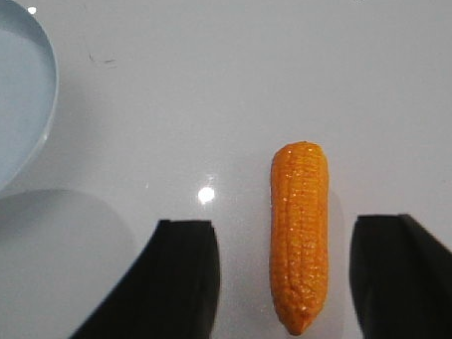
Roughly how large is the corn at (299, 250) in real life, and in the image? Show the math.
Physical size ≈ 13.5 cm
Edge pixels: (299, 142), (299, 334)
Size in pixels = 334 − 142 = 192 px
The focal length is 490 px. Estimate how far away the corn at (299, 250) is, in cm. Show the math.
Depth = focal length × physical size ÷ size in pixels = 490 × 13.5 ÷ 192 = 34.5 cm
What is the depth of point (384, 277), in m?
0.094
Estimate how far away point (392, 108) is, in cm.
43.9
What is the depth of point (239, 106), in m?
0.454
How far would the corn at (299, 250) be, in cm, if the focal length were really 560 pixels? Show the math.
Depth = focal length × physical size ÷ size in pixels = 560 × 13.5 ÷ 192 = 39.4 cm
